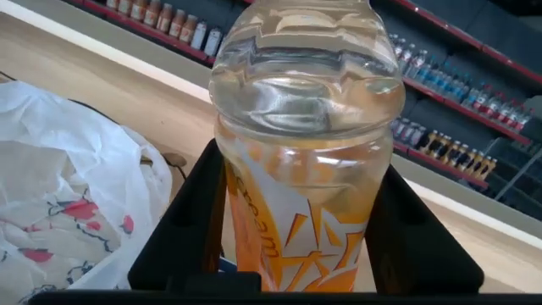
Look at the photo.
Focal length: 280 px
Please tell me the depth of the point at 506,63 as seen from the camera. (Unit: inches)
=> 61.7
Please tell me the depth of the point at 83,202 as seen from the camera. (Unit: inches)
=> 14.6
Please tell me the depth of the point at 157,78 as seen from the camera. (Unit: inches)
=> 16.6
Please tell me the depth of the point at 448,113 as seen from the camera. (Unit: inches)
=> 73.4
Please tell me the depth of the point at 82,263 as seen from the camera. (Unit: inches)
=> 12.1
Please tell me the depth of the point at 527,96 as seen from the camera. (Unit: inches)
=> 71.7
